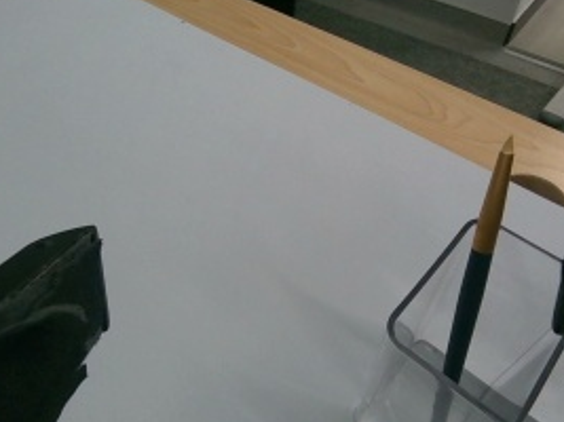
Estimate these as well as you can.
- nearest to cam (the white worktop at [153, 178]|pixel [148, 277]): pixel [148, 277]
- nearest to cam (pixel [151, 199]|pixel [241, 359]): pixel [241, 359]
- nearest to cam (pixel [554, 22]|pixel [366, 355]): pixel [366, 355]
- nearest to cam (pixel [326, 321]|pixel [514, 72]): pixel [326, 321]
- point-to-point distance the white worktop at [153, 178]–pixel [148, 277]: 3.1 inches
